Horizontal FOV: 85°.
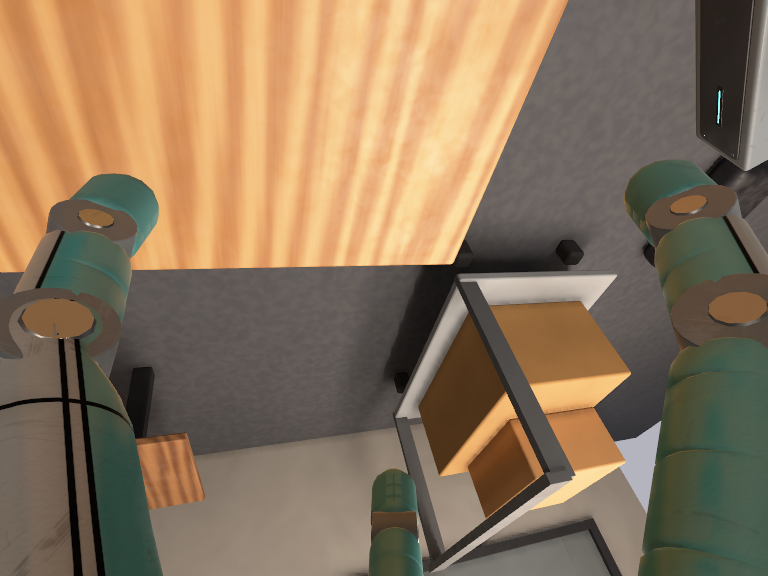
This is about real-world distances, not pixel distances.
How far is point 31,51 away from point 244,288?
4.443ft

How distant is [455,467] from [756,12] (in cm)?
197.1

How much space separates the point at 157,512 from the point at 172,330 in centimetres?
136.6

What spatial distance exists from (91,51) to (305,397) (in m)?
2.253

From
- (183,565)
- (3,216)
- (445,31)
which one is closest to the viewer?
(445,31)

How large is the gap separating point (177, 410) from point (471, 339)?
162.3 cm

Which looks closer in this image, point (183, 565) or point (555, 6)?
point (555, 6)

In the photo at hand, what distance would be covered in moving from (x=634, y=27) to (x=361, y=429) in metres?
2.648

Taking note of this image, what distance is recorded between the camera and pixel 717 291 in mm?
69

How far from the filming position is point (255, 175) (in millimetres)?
524

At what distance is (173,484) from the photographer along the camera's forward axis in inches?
67.17

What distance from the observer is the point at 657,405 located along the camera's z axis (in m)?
4.231

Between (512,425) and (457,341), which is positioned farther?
(457,341)

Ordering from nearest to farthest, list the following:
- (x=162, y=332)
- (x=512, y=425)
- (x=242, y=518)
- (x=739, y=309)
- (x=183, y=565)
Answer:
(x=739, y=309)
(x=512, y=425)
(x=162, y=332)
(x=183, y=565)
(x=242, y=518)

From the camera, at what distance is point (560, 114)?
1435 mm

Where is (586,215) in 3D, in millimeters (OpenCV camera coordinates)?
(892, -319, 1850)

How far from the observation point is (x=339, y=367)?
2.307m

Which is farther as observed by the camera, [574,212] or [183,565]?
[183,565]

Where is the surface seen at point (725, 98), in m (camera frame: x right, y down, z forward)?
(0.343, -0.190, 0.422)

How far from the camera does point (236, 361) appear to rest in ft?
6.718

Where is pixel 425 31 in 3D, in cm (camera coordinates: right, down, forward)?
(4.4, -27.3, 44.7)

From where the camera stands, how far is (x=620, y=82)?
139.7cm

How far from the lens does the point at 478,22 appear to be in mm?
452
